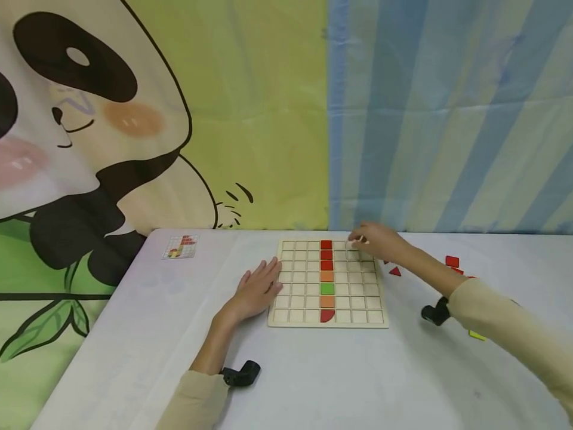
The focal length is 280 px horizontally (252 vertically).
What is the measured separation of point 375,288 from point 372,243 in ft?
0.398

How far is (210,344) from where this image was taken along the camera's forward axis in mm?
435

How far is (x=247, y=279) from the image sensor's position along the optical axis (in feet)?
1.886

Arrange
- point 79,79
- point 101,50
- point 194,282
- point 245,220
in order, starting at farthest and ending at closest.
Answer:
point 245,220, point 194,282, point 79,79, point 101,50

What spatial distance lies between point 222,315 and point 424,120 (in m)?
0.472

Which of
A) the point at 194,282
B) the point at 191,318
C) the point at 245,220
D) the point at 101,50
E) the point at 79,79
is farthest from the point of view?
the point at 245,220

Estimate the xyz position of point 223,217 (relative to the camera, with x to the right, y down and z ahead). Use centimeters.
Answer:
(-14.4, 0.5, 66.3)

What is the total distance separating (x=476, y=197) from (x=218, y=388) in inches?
23.39

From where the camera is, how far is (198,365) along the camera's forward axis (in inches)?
16.61

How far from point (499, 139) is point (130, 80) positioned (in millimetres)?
599

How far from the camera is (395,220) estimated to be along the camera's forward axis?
0.603 metres

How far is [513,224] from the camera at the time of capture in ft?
1.990

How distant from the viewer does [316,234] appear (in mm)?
651

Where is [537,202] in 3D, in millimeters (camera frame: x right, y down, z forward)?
(538, -30, 556)

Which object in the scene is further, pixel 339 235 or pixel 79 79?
pixel 339 235

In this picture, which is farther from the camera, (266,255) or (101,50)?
(266,255)

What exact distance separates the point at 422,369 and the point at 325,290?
21.2 cm

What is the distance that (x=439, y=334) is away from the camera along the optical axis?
470mm

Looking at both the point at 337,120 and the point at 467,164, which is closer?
the point at 337,120

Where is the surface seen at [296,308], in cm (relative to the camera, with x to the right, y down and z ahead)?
(2.0, 19.5, 52.7)

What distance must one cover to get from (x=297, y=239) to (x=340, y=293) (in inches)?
6.77

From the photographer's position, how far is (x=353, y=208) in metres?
0.587

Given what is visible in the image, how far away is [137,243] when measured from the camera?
0.682 m
